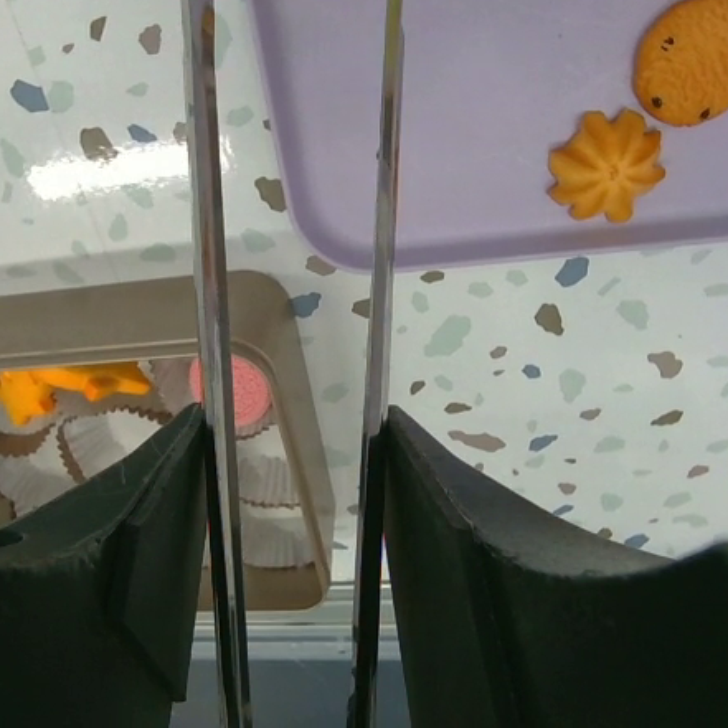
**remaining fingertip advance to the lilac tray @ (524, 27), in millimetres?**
About 148 millimetres, forward only.

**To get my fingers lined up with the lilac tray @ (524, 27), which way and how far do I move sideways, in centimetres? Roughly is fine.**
For the lilac tray @ (524, 27): 8 centimetres to the right.

